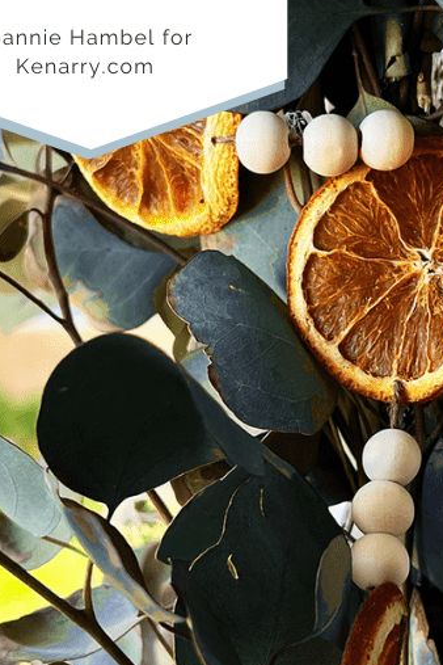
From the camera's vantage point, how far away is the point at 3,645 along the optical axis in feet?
1.25

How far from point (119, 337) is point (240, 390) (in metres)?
0.04

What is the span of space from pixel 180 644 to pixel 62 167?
6.1 inches

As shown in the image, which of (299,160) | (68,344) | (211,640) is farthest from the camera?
(68,344)

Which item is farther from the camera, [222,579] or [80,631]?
[80,631]

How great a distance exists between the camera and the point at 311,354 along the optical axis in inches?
12.7

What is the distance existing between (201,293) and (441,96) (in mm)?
114

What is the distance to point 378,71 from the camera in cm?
34

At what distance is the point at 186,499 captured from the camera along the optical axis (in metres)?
0.37

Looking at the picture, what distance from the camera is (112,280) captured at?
38 centimetres

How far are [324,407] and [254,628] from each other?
0.07 m

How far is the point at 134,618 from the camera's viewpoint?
408mm

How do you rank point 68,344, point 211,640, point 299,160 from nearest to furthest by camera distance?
point 211,640 < point 299,160 < point 68,344

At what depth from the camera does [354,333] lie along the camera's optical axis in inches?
12.7

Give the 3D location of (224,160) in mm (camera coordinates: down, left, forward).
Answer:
(-50, -1, 329)

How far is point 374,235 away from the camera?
0.32 m

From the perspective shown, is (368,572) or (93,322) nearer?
(368,572)

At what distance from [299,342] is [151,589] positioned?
85 millimetres

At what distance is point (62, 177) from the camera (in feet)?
1.19

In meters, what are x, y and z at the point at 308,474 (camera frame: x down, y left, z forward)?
(0.04, -0.03, 0.35)

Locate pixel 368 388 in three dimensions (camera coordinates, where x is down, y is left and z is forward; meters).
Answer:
(0.02, -0.04, 0.32)

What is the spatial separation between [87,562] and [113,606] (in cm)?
3

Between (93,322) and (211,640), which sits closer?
(211,640)
